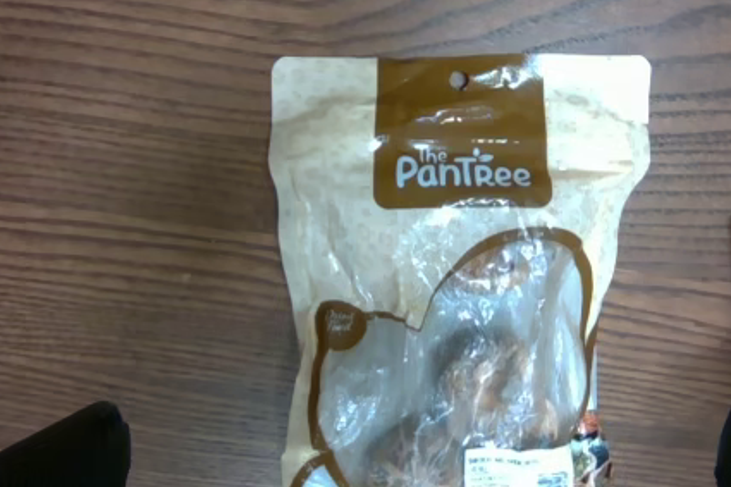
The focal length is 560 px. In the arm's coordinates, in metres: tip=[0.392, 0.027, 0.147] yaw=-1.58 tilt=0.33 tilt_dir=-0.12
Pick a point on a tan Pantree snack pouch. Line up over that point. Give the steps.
Tan Pantree snack pouch: pixel (453, 305)
Spot straight below the gripper: (398, 279)
Offset right in the image: about 0.021 m
Offset up in the image: about -0.011 m
Image right, in the arm's axes = (cos(yaw), sin(yaw)) = (cos(-1.58), sin(-1.58)) = (-0.009, -1.000)
Image up, in the arm's axes = (-sin(yaw), cos(yaw)) = (1.000, -0.009)
Move = offset right * image right + offset up * image up = 0.021 * (-0.009, -1.000) + (-0.011) * (1.000, -0.009) = (-0.011, -0.021) m
New position = tip + move = (0.392, 0.027) + (-0.011, -0.021) = (0.381, 0.006) m
Distance to move = sqrt((-0.011)^2 + (-0.021)^2) = 0.024 m
Lined up to begin with (within 0.02 m)? 0.024 >= 0.02, so no
